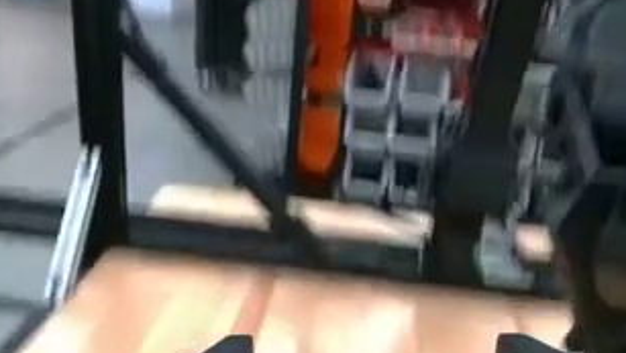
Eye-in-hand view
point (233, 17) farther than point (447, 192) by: 3127 mm.
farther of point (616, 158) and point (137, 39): Point (137, 39).
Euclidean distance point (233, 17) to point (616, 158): 3603 mm.
